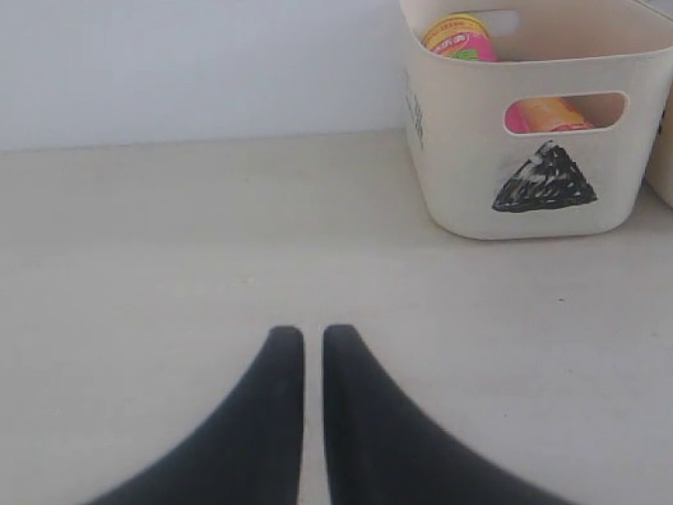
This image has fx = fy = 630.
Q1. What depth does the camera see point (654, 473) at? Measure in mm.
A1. 318

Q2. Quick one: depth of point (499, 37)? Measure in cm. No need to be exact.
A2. 62

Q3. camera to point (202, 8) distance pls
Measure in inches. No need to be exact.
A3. 24

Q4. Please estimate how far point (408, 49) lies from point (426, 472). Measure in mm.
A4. 495

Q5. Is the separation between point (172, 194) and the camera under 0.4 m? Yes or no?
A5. No.

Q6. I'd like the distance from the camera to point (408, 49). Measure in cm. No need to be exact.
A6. 52

